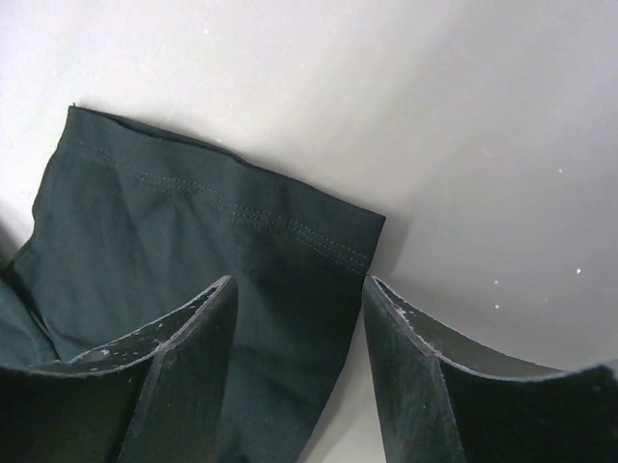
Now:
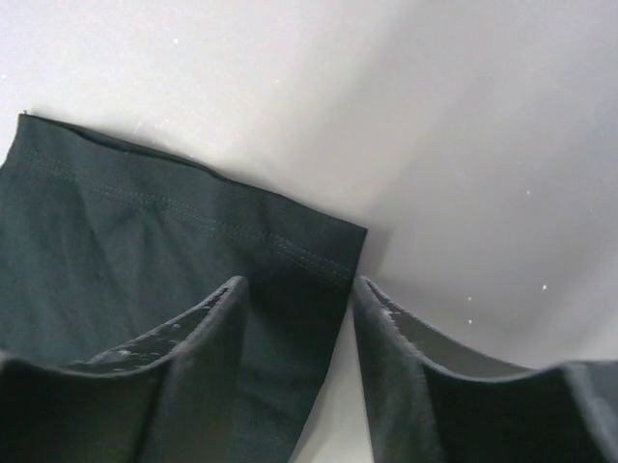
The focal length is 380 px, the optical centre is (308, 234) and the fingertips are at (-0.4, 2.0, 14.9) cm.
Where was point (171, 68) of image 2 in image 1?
[202, 56]
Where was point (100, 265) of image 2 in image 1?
[135, 247]
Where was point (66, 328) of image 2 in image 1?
[104, 307]
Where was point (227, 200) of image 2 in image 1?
[250, 185]
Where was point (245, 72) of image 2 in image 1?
[272, 59]
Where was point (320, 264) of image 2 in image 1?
[337, 251]
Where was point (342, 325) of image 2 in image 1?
[359, 316]
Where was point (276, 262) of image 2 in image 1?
[295, 248]
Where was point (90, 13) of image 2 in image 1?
[129, 9]
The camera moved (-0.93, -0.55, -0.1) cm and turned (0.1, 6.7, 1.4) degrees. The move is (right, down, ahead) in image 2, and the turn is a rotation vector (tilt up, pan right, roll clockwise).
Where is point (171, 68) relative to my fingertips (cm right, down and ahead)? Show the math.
Same point in image 1: (202, 56)
Lens distortion: small
Corrected for the turn = (202, 56) rotated by (-0.1, -6.7, -1.4) degrees = (148, 53)
Disparity in x = 148 − 171 = -23 px
Pixels from centre = 148 − 308 = -160 px
Depth = (focal length × move right − pixels from centre × move ahead) ÷ disparity = (380 × (-0.93) − (-160) × (-0.1)) ÷ (-23) = (-353.4 − 16) ÷ (-23) = -369.4 ÷ (-23) = 16.1 cm
Right of the camera ≈ -5.9 cm
Down from the camera ≈ -7.1 cm
Offset = (right, down, depth) − fingertips = (-5.9, -7.1, 16.1) − (-0.4, 2.0, 14.9) = (-5.5, -9.1, 1.2) cm
Between the fingers? no
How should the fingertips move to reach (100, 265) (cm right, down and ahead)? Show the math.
Same point in image 1: (135, 247)
Lens distortion: small
Corrected for the turn = (135, 247) rotated by (-0.1, -6.7, -1.4) degrees = (78, 254)
Disparity in x = 78 − 100 = -22 px
Pixels from centre = 78 − 308 = -230 px
Depth = (focal length × move right − pixels from centre × move ahead) ÷ disparity = (380 × (-0.93) − (-230) × (-0.1)) ÷ (-22) = (-353.4 − 23) ÷ (-22) = -376.4 ÷ (-22) = 17.1 cm
Right of the camera = (x − centre x) × depth ÷ focal length = (100 − 308) × 17.1 ÷ 380 = -9.4 cm
Down from the camera = (y − centre y) × depth ÷ focal length = (265 − 234) × 17.1 ÷ 380 = 1.4 cm
Offset = (right, down, depth) − fingertips = (-9.4, 1.4, 17.1) − (-0.4, 2.0, 14.9) = (-9.0, -0.6, 2.2) cm
Between the fingers? no
